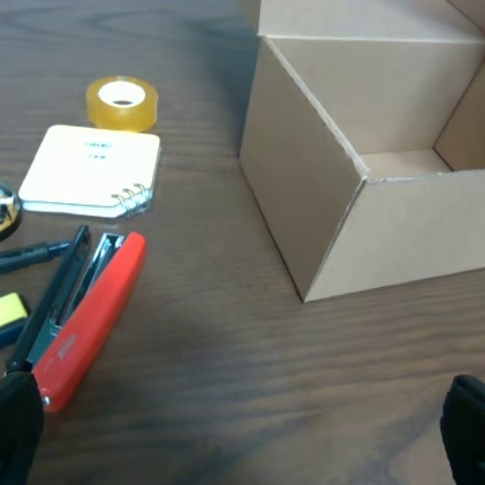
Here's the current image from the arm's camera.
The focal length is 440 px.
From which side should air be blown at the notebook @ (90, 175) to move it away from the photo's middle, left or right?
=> Right.
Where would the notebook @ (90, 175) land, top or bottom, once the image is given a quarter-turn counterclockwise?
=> Bottom.
